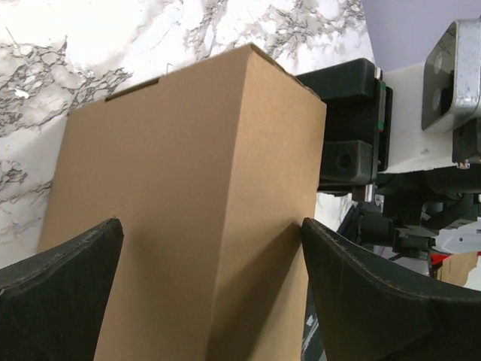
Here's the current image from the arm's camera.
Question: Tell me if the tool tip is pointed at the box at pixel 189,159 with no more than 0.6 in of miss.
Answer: Nope

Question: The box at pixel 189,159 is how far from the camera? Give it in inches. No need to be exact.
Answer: About 5 in

